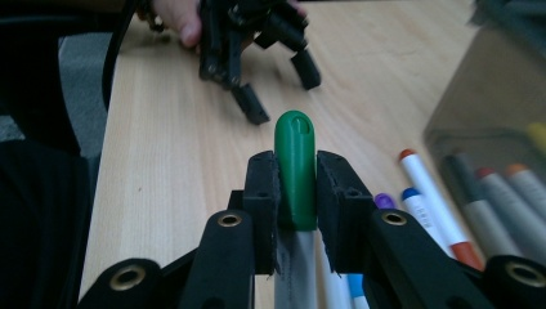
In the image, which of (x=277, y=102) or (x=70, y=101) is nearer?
(x=277, y=102)

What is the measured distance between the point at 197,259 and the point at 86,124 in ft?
4.223

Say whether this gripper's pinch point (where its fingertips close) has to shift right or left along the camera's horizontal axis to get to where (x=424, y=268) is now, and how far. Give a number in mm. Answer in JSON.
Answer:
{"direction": "right", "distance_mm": 20}

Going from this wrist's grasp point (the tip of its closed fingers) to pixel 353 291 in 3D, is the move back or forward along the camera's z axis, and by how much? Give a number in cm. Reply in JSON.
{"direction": "forward", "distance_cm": 6.1}

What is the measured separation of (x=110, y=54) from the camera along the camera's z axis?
12.91 inches

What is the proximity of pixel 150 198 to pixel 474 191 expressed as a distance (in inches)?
9.99

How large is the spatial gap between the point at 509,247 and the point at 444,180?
0.069m

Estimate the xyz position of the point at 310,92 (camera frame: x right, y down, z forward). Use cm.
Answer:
(4.3, -7.0, 31.2)

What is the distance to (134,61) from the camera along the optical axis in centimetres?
32.5

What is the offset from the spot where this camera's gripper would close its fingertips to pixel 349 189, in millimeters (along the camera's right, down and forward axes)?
(12, 3, -36)

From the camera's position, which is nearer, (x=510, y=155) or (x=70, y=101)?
(x=510, y=155)

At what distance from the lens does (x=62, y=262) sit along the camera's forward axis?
212 millimetres

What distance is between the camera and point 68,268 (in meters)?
0.213

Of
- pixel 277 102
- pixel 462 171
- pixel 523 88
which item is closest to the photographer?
pixel 523 88

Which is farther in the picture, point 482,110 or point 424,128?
point 424,128

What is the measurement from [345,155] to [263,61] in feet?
0.532

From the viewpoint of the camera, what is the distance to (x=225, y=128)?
26.9 centimetres

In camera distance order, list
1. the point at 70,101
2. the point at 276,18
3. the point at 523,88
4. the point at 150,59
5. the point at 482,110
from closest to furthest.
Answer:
1. the point at 523,88
2. the point at 482,110
3. the point at 276,18
4. the point at 150,59
5. the point at 70,101

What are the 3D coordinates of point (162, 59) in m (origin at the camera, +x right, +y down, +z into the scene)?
(-0.130, -0.112, 0.330)

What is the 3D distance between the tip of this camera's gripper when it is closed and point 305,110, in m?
0.190

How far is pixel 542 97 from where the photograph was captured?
154 millimetres

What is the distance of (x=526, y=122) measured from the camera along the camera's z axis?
6.59 inches

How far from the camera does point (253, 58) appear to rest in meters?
0.345

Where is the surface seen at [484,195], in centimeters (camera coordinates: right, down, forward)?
(16.1, 3.1, 21.0)

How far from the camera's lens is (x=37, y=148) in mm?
286

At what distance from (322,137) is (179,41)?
22.6 centimetres

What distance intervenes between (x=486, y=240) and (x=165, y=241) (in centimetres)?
23.2
